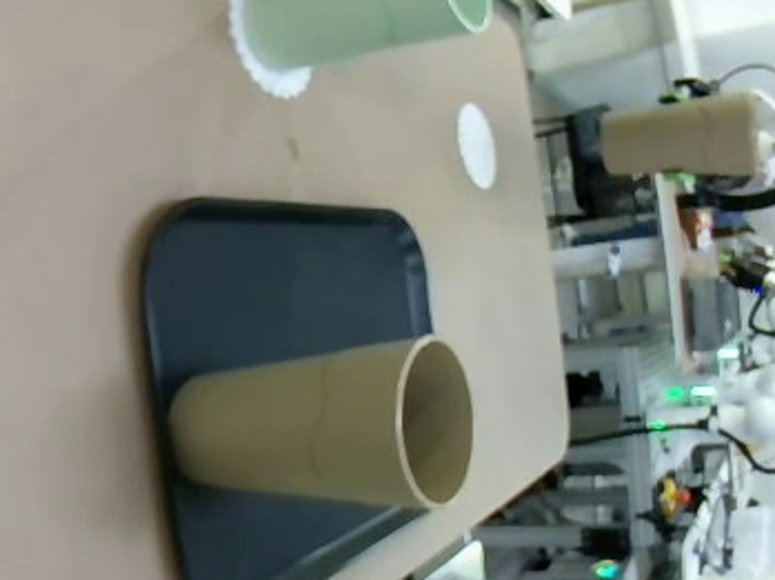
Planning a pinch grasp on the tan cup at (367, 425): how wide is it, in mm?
Approximately 71 mm

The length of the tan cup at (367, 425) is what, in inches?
Approximately 6.5 in

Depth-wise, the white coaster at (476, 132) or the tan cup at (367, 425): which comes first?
The tan cup

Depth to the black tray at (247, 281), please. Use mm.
Approximately 526 mm

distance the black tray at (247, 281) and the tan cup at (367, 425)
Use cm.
Approximately 19.4 cm

